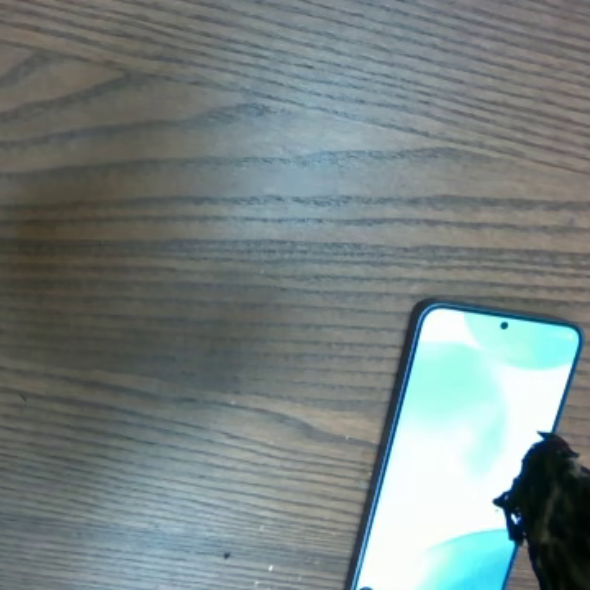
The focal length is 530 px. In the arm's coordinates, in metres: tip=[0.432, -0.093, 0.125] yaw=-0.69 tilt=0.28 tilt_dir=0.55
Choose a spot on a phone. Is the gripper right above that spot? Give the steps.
Phone: at (487, 366)
Where the gripper would land: (198, 317)
Error right in the picture ~ 0.124 m
Error up in the picture ~ -0.020 m
Picture right, in the arm's axes = (cos(yaw), sin(yaw)) = (cos(-0.69), sin(-0.69)) = (0.771, -0.637)
Picture up, in the arm's axes = (-sin(yaw), cos(yaw)) = (0.637, 0.771)
Move = error right * picture right + error up * picture up = 0.124 * (0.771, -0.637) + (-0.020) * (0.637, 0.771) = (0.083, -0.094) m
Target = tip + move = (0.432, -0.093) + (0.083, -0.094) = (0.515, -0.187) m
Distance to move = sqrt(0.083**2 + (-0.094)**2) = 0.125 m
Lined up (within 0.02 m)? 0.125 >= 0.02, so no
